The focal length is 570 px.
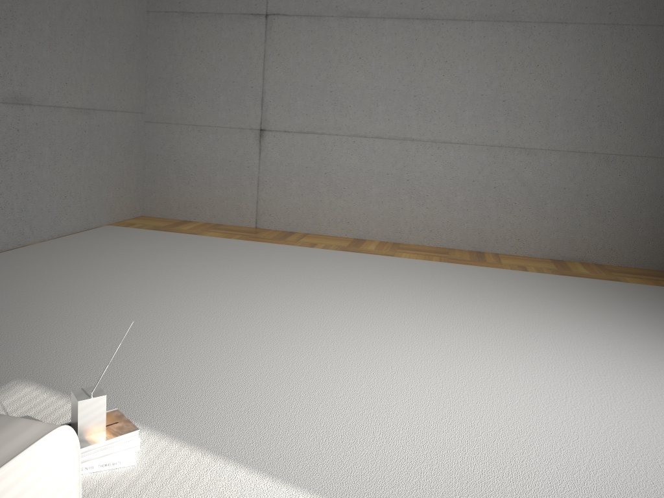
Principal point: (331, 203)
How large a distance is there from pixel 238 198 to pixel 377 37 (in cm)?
230

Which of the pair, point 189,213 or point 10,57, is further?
point 189,213

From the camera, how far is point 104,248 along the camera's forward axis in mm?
4970

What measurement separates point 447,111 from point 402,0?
1.21 meters

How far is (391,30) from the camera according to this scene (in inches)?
231

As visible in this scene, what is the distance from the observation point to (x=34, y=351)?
276cm

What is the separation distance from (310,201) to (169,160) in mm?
1713

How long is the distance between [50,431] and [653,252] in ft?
18.9

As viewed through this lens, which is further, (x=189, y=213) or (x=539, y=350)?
(x=189, y=213)

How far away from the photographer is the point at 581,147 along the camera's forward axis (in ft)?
18.4

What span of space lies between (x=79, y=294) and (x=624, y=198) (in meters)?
4.90

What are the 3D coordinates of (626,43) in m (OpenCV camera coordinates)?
(2.78, -1.51, 5.42)

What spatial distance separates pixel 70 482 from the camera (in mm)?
1185

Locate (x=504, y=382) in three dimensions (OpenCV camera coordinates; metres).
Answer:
(0.83, 0.87, 2.77)

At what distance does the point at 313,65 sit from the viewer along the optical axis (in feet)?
19.9

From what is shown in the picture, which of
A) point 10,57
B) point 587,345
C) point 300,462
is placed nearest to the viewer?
point 300,462

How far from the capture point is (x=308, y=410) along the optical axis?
2368mm

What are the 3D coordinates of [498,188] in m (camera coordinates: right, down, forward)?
(1.69, -0.15, 5.82)

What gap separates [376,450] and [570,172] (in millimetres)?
4342

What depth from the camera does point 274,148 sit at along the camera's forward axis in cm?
626

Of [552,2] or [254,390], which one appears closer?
[254,390]

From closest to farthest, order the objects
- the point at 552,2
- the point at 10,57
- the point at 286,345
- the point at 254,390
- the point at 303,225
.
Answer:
1. the point at 254,390
2. the point at 286,345
3. the point at 10,57
4. the point at 552,2
5. the point at 303,225

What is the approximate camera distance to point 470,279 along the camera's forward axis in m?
4.72
